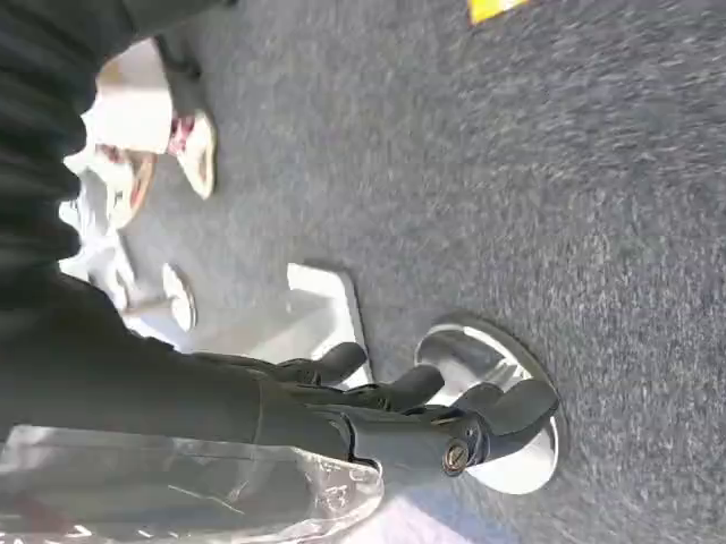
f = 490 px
1. Distance of the spot at pixel x=382, y=85 from the lens?
899 millimetres.
2. Distance of the spot at pixel x=588, y=308 from the lens?
700 millimetres.
3. Distance of the spot at pixel x=204, y=120 from the lens?
1559 millimetres.
4. Distance of the spot at pixel x=238, y=343 from the lens?
1130 millimetres.
5. Distance of the spot at pixel x=546, y=326 from the lens?
772 millimetres.
6. Distance of the spot at pixel x=229, y=247 from the lens?
1714 millimetres.
